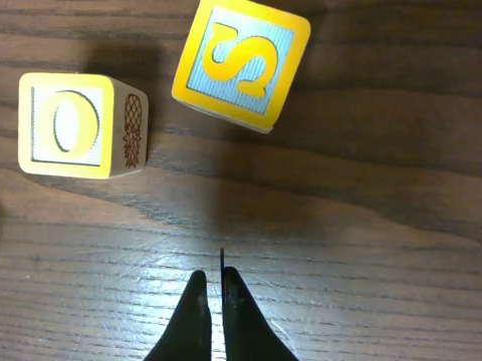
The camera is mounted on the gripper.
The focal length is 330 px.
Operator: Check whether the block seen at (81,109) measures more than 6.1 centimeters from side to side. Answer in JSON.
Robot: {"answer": false}
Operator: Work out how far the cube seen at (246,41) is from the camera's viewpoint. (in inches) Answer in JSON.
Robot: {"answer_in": 3.3}
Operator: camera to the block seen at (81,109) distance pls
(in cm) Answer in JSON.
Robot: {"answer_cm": 9.2}
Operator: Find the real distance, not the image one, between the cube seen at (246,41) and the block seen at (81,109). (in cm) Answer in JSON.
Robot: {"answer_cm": 4.9}
